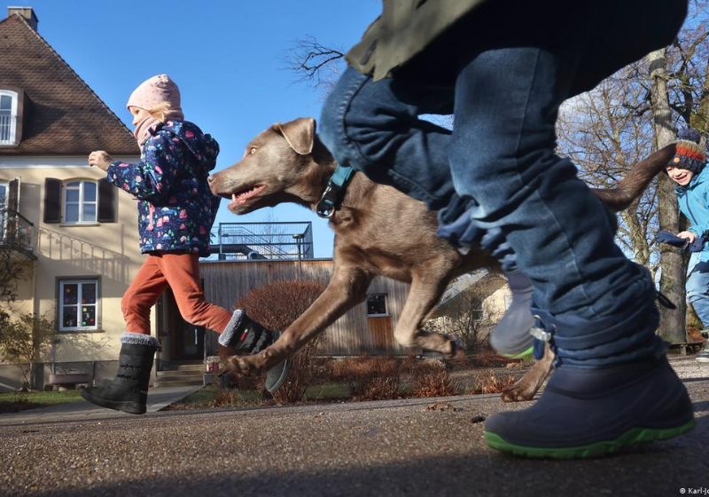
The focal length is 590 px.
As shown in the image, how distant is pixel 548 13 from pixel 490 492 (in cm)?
103

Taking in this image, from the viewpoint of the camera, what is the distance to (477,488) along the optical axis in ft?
3.62

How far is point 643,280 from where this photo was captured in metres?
1.35

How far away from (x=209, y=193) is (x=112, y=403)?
4.73 feet

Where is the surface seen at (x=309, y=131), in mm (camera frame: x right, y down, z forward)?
(-261, -679, 3461)

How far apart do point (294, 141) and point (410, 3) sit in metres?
2.09

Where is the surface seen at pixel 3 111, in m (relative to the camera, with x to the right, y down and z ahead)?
(-10.99, -4.28, 18.56)

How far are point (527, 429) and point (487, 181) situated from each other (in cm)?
56

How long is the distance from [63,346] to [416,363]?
11782 mm

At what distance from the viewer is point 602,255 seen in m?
1.33

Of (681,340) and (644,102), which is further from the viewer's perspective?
(644,102)

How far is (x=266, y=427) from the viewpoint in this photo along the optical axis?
2.18 metres

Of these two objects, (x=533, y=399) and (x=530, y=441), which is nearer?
(x=530, y=441)

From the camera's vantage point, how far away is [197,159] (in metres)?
3.87

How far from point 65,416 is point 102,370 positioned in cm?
1038

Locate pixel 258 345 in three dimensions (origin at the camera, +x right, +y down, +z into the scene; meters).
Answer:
(-0.57, 0.57, 3.49)

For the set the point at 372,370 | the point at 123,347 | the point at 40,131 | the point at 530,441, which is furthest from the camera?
the point at 40,131

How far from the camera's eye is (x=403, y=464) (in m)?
1.33

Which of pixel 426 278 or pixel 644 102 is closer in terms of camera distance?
pixel 426 278

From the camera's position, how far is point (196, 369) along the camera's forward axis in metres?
18.3

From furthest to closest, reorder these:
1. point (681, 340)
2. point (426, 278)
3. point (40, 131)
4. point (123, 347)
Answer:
point (40, 131)
point (681, 340)
point (123, 347)
point (426, 278)

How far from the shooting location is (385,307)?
2253cm

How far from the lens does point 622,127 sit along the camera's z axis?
57.0 ft
